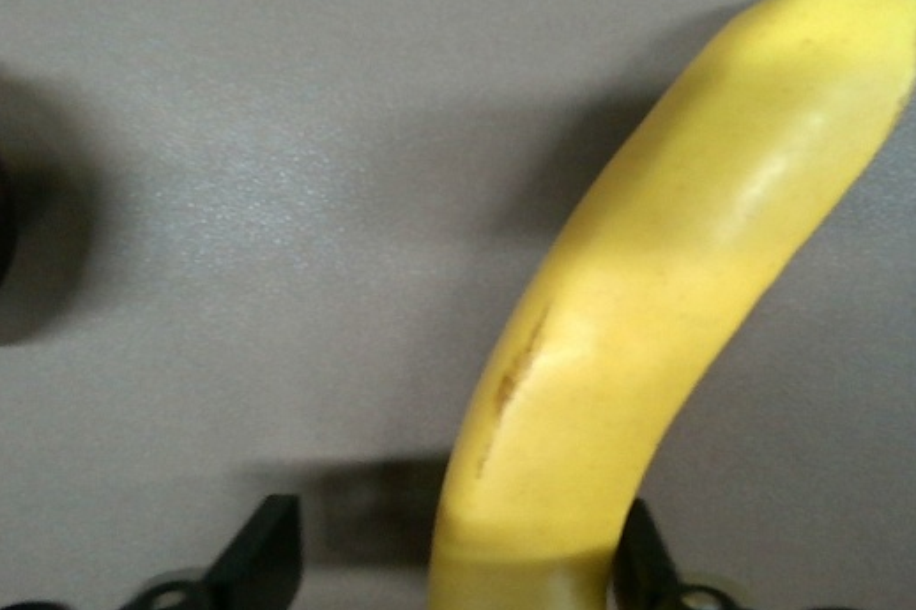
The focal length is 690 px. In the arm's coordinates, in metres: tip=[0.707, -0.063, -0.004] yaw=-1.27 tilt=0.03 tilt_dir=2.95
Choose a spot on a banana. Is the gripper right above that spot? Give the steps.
Banana: pixel (784, 108)
Spot straight below the gripper: (454, 547)
Gap right in the image ~ 0.061 m
Gap up in the image ~ 0.095 m
Image right, in the arm's axes = (cos(yaw), sin(yaw)) = (cos(-1.27), sin(-1.27)) = (0.296, -0.955)
Image up, in the arm's axes = (-sin(yaw), cos(yaw)) = (0.955, 0.296)
Move = gap right * image right + gap up * image up = 0.061 * (0.296, -0.955) + 0.095 * (0.955, 0.296) = (0.109, -0.030) m
New position = tip + move = (0.707, -0.063) + (0.109, -0.030) = (0.816, -0.093) m
Length of the move = sqrt(0.109**2 + (-0.030)**2) = 0.113 m
Lined up (within 0.02 m)? 0.113 >= 0.02, so no
